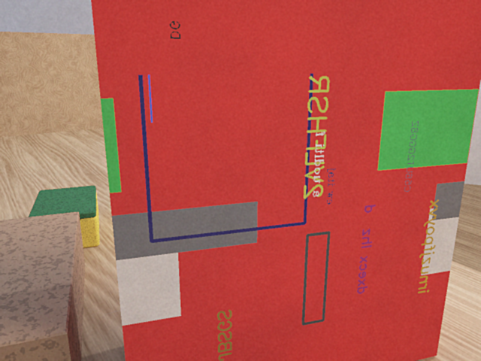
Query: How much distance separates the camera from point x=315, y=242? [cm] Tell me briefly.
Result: About 19.3 cm from the camera.
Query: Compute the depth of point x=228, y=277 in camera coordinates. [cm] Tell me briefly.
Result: 18.5 cm.
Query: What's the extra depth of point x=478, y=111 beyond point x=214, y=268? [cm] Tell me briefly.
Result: By about 283.6 cm.
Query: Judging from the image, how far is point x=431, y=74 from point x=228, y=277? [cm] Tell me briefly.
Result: 13.0 cm or so.
